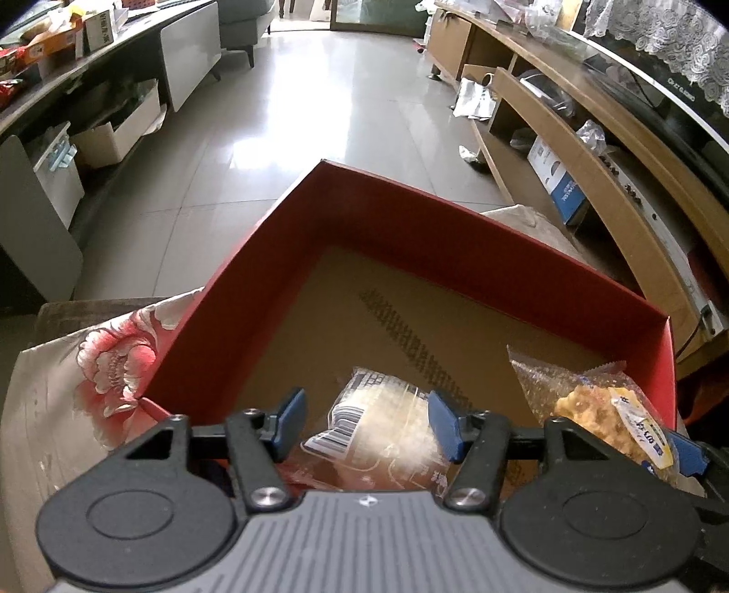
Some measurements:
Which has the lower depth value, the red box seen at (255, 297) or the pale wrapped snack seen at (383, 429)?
pale wrapped snack
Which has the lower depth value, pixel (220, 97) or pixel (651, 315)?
pixel (651, 315)
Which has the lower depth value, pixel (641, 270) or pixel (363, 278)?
pixel (363, 278)
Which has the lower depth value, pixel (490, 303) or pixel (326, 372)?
pixel (326, 372)
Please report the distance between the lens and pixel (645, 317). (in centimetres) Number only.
18.1
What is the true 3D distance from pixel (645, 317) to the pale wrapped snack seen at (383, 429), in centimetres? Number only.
20.3
